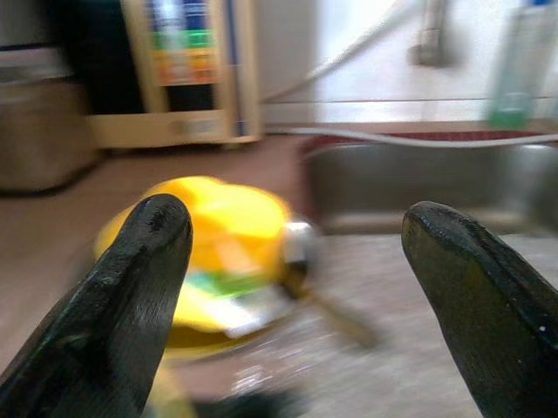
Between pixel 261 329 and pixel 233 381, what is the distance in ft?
0.101

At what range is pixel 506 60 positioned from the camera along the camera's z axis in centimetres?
53.4

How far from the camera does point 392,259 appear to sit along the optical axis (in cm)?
24.4

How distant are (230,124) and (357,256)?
28.4 centimetres

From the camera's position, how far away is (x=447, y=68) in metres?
0.582

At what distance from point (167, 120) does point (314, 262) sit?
12.16 inches

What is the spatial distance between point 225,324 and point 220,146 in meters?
0.363

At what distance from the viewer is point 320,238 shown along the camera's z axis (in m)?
0.267

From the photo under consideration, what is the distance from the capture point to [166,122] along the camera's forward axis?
0.455 metres

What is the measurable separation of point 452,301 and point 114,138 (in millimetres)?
479

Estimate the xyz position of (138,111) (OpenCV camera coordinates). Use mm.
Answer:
(-185, -122, 448)

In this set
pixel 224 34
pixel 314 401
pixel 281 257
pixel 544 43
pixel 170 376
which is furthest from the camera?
pixel 544 43

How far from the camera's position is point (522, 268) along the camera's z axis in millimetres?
69

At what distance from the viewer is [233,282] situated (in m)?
0.196

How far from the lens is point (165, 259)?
8.0 centimetres

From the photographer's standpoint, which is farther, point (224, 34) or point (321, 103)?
point (321, 103)

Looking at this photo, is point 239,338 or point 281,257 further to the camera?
point 281,257

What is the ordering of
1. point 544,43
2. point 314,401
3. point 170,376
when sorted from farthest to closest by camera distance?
point 544,43 > point 170,376 > point 314,401

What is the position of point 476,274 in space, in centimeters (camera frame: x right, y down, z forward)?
(4.0, 1.4, 7.2)

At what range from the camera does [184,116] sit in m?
0.452

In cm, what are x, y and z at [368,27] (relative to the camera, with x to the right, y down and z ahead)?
(13.4, -28.4, 55.1)

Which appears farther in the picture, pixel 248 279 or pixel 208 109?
pixel 208 109

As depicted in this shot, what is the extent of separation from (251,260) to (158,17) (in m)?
0.335
